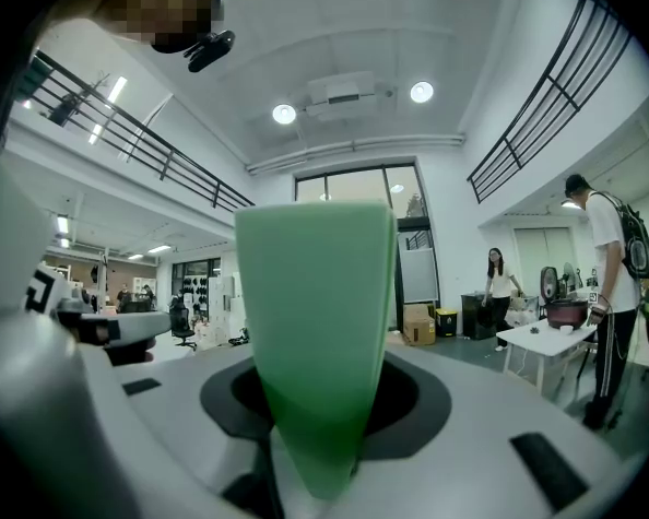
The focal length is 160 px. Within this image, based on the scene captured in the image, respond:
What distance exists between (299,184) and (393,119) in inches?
124.95

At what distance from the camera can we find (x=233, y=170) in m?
3.652

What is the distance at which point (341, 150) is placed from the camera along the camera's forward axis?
365.3cm

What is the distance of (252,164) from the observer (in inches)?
162.72

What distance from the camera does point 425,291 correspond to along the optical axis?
3.263m

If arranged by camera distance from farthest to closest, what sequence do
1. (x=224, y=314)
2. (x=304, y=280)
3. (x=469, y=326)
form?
(x=224, y=314), (x=469, y=326), (x=304, y=280)

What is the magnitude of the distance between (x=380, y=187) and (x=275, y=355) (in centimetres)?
447.0

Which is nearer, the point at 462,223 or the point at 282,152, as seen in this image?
the point at 462,223

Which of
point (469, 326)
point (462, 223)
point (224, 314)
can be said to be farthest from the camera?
point (224, 314)

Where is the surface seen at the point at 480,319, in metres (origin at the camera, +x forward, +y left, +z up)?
(2.063, -2.648, -1.034)

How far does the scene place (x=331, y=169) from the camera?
4.142 metres

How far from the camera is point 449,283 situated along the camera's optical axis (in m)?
2.905

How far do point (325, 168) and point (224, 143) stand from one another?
2678mm

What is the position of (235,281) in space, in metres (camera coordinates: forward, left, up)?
(3.790, 2.195, -0.536)

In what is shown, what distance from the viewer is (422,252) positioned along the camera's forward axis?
11.120ft

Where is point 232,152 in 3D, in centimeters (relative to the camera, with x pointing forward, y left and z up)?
(357.2, 243.5, 279.3)

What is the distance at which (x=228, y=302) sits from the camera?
3640 millimetres

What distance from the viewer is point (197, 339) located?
375.0 cm

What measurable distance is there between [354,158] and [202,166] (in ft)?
11.579

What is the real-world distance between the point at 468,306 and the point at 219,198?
17.836ft

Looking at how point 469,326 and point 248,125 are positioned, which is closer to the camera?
point 469,326

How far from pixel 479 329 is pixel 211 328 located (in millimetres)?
5942

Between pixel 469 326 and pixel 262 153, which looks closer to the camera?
pixel 469 326
